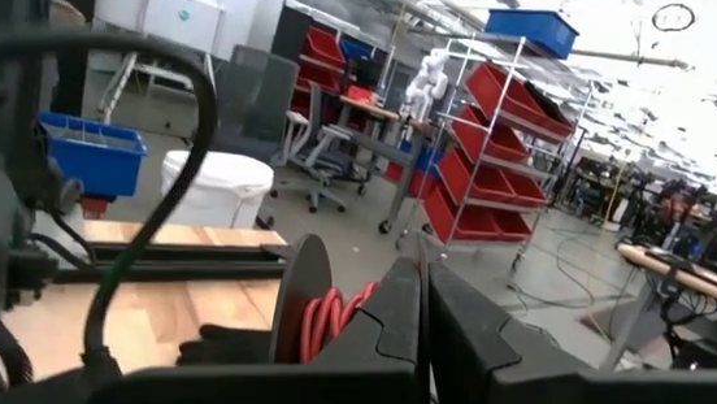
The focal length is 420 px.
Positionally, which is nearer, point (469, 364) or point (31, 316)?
point (469, 364)

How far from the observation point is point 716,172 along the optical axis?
4.39 m

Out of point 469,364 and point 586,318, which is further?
point 586,318

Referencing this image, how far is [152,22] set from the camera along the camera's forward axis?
3.77 metres

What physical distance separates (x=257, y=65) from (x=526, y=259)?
304.7cm

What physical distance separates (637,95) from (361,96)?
11.226ft

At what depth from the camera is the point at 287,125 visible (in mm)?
2892

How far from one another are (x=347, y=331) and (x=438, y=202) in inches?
125.22

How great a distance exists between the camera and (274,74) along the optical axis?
9.543ft

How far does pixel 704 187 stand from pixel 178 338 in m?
5.73

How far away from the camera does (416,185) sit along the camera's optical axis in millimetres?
3493

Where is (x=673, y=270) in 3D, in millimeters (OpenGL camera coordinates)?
(1405, -307, -1777)

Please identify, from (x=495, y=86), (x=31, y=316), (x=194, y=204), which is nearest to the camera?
(x=31, y=316)

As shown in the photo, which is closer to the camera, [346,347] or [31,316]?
[346,347]

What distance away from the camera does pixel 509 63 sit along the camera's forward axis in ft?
9.88

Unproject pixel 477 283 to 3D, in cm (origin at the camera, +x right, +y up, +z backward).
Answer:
(88.8, -61.0, -308.0)

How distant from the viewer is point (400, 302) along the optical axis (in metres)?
0.08

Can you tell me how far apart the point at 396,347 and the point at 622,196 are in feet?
19.90

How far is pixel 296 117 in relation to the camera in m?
2.77

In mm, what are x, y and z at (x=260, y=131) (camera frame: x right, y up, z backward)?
(-660, 475, -2895)

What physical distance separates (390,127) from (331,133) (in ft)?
1.94

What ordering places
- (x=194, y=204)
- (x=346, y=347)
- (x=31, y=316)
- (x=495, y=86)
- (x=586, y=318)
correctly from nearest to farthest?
(x=346, y=347), (x=31, y=316), (x=194, y=204), (x=495, y=86), (x=586, y=318)

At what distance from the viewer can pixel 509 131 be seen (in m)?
3.15
